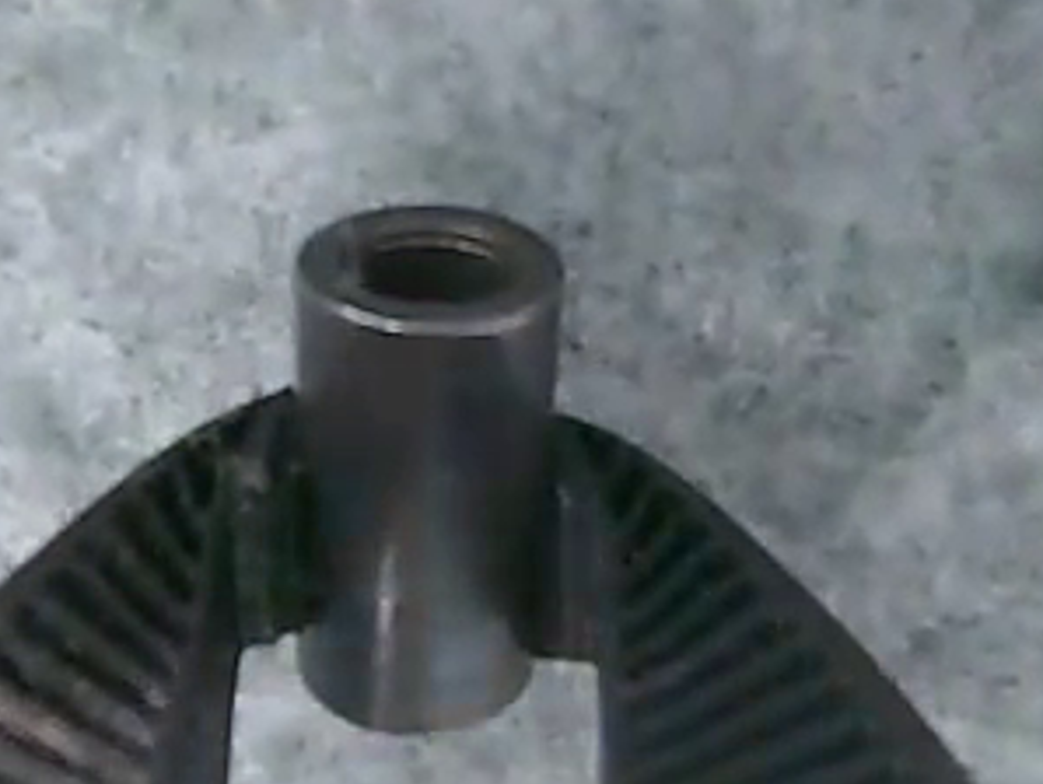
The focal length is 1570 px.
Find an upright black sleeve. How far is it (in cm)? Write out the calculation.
Pixel: (428, 407)
Edges: (426, 204), (426, 729)
Span in pixels = 729 - 204 = 525 px
Physical span ≈ 3.8 cm
Depth = focal length × physical span / span in pixels = 1570 × 3.8 / 525 = 11.4 cm
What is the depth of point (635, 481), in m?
0.116
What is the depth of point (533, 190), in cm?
12.4
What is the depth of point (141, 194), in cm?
12.2
